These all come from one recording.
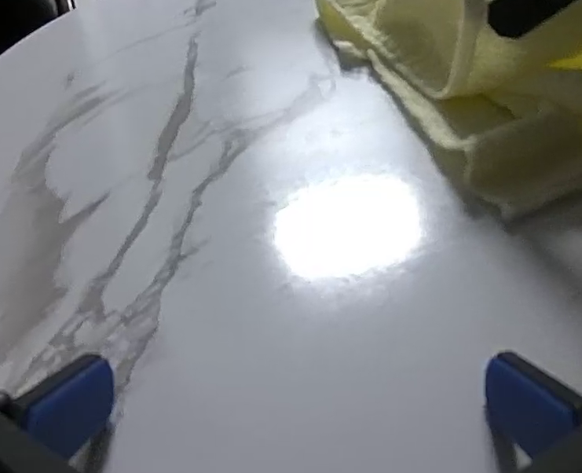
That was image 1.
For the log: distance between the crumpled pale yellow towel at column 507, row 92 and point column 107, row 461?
220mm
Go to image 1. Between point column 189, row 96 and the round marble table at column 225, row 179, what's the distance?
79mm
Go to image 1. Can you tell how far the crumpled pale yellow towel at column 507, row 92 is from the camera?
246mm
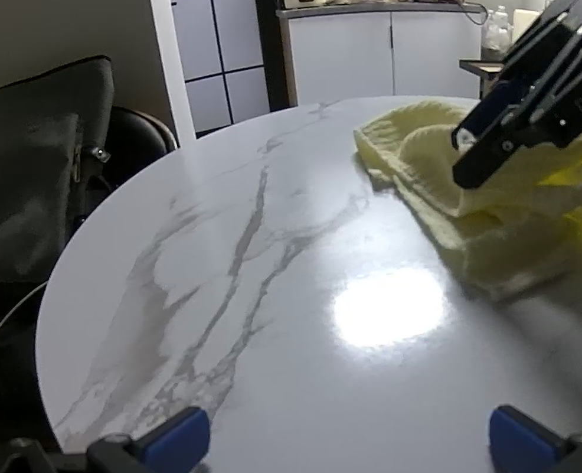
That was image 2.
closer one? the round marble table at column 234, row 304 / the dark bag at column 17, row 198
The round marble table
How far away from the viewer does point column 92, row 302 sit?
248mm
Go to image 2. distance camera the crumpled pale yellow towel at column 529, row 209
223mm
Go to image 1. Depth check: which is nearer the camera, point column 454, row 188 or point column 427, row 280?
Point column 427, row 280
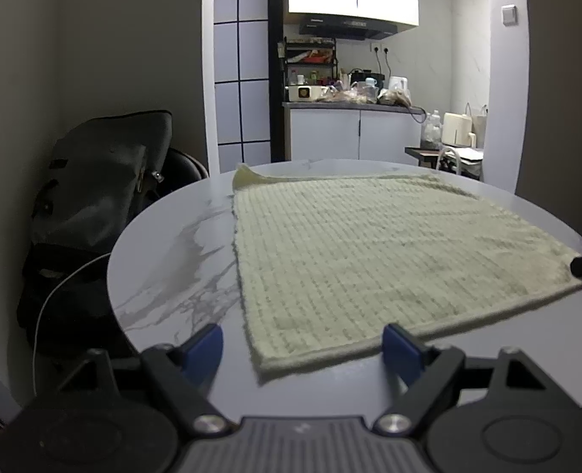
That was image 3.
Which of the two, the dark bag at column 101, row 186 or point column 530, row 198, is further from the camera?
Point column 530, row 198
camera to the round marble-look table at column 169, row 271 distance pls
234mm
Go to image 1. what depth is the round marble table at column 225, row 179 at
234mm
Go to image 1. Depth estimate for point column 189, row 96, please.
290mm
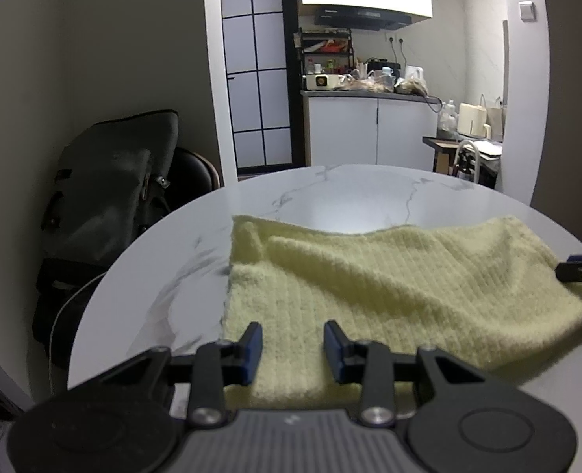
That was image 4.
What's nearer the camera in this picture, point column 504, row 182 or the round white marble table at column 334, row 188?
The round white marble table at column 334, row 188
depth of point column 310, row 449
45mm
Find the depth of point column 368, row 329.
161mm
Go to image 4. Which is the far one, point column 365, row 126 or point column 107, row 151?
Point column 365, row 126
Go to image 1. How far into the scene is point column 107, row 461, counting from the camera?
143mm
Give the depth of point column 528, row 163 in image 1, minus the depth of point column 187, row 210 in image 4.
-134mm
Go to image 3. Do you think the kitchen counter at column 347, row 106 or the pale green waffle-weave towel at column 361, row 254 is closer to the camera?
The pale green waffle-weave towel
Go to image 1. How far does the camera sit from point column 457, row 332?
171mm
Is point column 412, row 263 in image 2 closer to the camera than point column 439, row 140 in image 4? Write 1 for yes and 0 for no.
1
